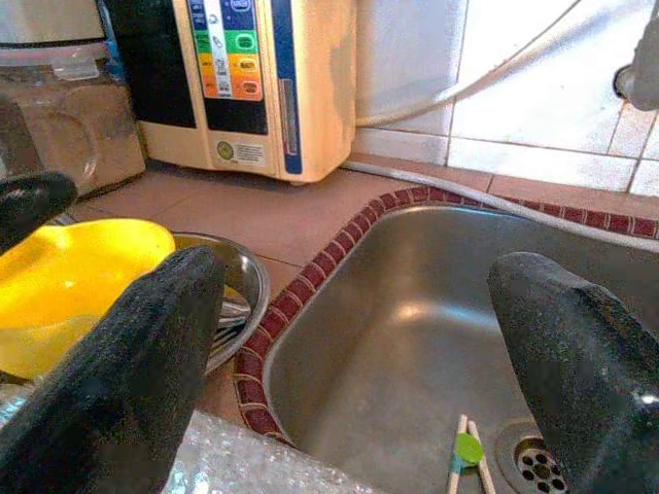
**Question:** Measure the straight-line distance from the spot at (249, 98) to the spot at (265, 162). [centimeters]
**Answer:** 6.1 centimeters

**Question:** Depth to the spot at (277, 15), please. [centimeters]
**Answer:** 33.5 centimeters

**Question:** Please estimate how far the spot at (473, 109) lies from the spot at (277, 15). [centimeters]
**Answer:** 23.4 centimeters

